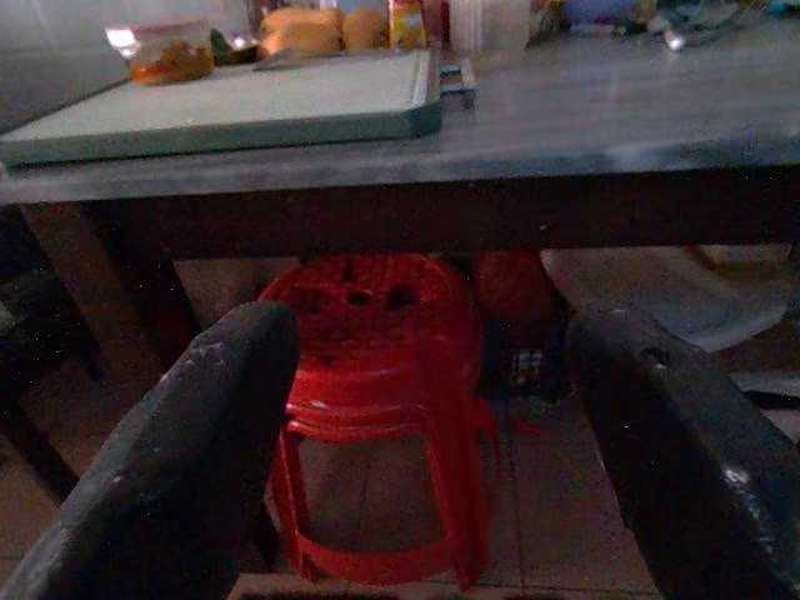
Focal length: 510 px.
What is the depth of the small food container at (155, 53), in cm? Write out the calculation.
Physical span ≈ 9.1 cm
Endpoints: (124, 56), (210, 48)
Apparent span = √((210 − 124)² + (56 − 48)²) = 86 px
Depth = focal length × physical span ÷ apparent span = 510 × 9.1 ÷ 86 = 54.0 cm
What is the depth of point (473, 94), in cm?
48.9
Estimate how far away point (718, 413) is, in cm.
6.4
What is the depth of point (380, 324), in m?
0.64
